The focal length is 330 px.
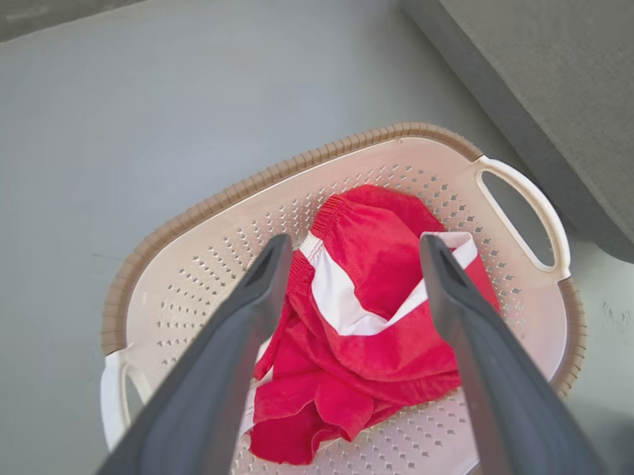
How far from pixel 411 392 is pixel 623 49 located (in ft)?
1.05

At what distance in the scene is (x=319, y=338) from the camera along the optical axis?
253 mm

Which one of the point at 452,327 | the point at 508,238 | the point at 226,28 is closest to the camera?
the point at 452,327

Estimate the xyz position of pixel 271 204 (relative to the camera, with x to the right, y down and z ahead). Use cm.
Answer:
(-3.5, -2.6, 25.6)

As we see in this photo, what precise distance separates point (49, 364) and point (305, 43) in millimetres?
463

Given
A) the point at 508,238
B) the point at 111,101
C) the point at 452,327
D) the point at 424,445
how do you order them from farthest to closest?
the point at 111,101
the point at 508,238
the point at 424,445
the point at 452,327

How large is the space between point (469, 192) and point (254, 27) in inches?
14.48

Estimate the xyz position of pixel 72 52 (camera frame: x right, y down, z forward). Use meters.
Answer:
(-0.285, -0.216, 0.379)

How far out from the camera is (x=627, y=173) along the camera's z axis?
25.7 centimetres

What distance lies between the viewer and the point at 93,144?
35.3cm

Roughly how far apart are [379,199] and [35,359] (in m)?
0.34

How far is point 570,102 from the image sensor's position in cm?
27.2

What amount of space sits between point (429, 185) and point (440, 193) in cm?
1.3

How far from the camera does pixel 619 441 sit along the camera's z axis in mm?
344

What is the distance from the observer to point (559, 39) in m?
0.26

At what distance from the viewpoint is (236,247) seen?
0.27 metres

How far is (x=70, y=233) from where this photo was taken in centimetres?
32.6

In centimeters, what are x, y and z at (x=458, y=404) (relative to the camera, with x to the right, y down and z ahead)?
(10.9, 12.9, 24.1)

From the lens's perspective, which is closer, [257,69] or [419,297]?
[419,297]

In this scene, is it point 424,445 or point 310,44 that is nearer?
point 424,445

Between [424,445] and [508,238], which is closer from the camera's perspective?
[424,445]

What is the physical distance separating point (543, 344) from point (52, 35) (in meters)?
0.60

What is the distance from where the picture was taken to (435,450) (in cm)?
21.1
